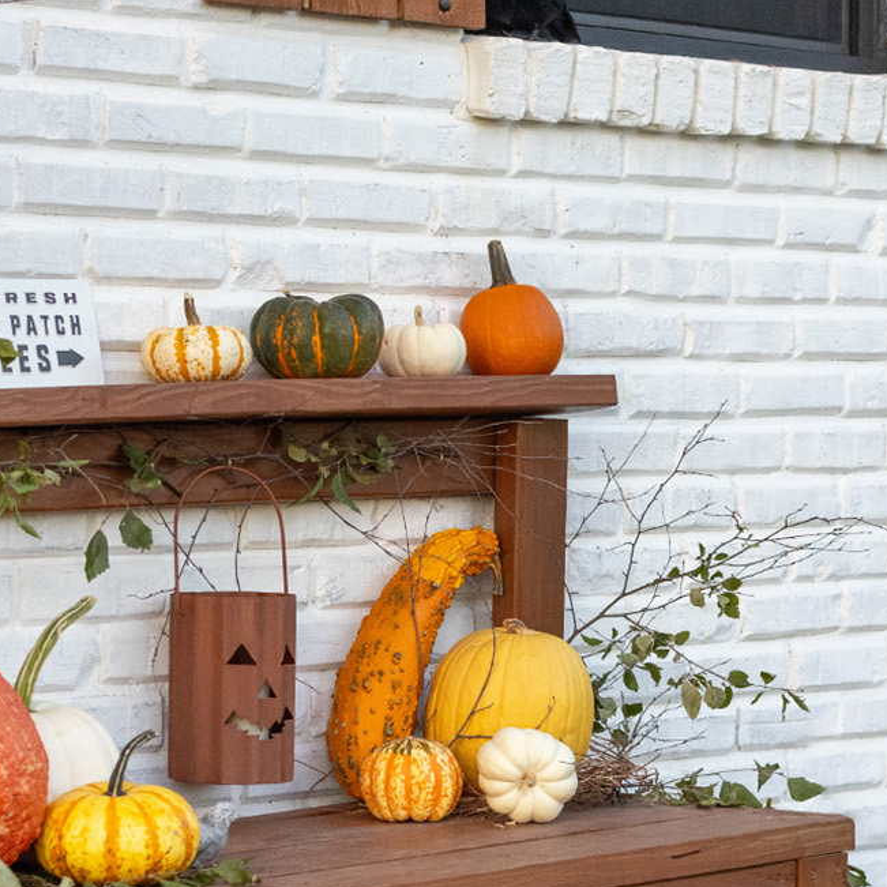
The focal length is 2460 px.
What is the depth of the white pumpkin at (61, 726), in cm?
267.2
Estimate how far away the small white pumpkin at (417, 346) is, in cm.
313.5
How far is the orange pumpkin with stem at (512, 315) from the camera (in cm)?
322.7
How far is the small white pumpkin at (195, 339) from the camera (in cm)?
289.8
